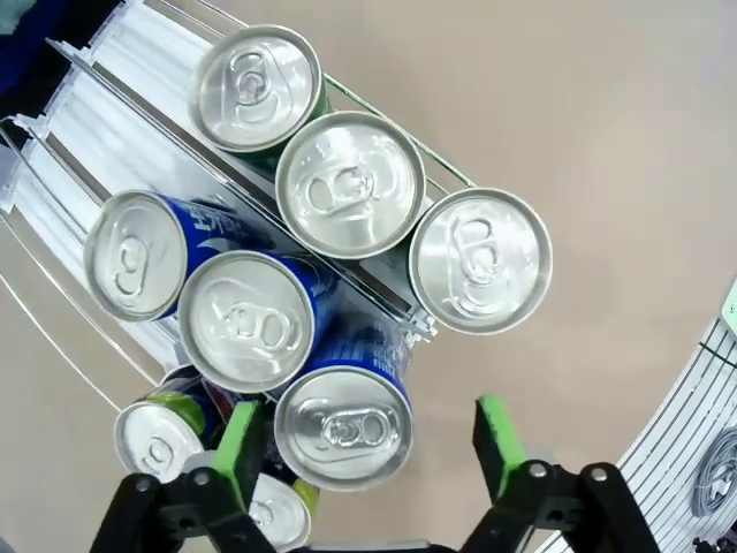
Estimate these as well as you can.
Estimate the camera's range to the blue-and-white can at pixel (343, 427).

around 14.5 centimetres

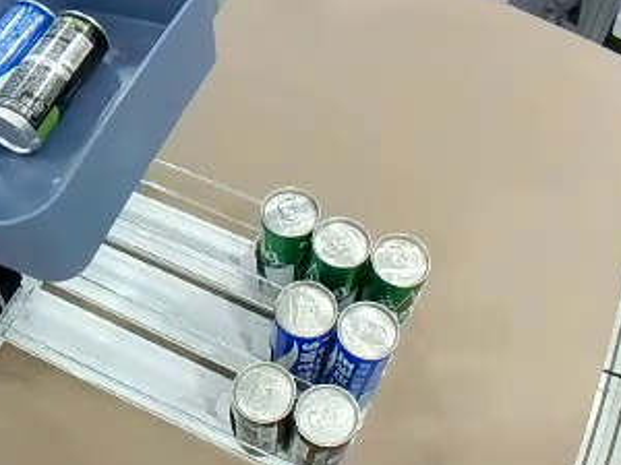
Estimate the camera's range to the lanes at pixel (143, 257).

around 76.9 centimetres

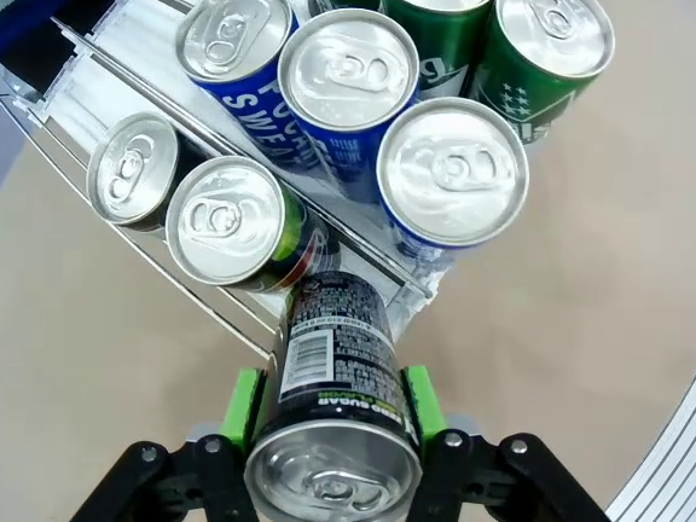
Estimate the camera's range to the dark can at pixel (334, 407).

around 10.3 centimetres

